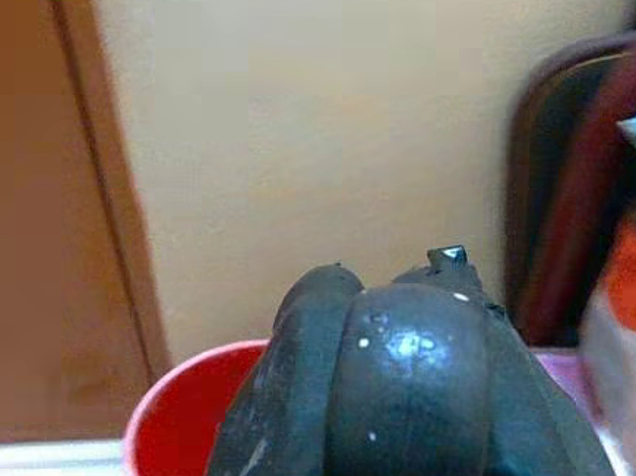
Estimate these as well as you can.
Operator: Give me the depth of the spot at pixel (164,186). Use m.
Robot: Approx. 0.69m.
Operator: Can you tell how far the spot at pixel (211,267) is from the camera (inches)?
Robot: Approx. 30in.
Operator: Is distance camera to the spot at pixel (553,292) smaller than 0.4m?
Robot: No.
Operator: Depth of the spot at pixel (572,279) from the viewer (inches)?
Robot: Approx. 24in.
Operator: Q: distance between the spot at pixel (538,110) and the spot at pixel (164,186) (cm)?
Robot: Approx. 41cm.
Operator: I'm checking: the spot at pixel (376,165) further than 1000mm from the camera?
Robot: No.
